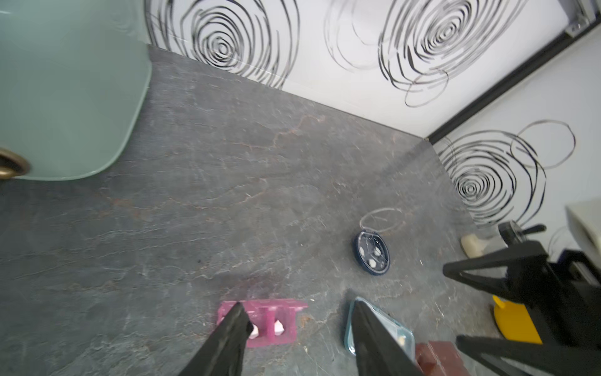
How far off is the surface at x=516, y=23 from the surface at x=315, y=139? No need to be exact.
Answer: 553 millimetres.
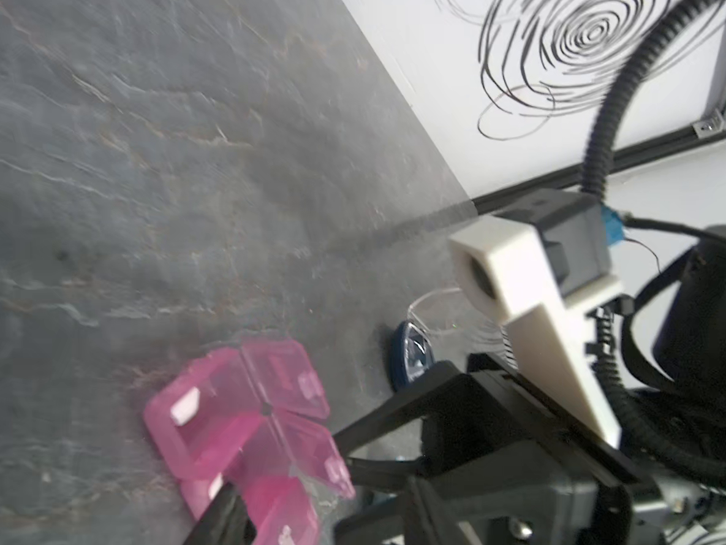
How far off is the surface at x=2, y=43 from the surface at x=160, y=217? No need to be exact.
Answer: 73 millimetres.
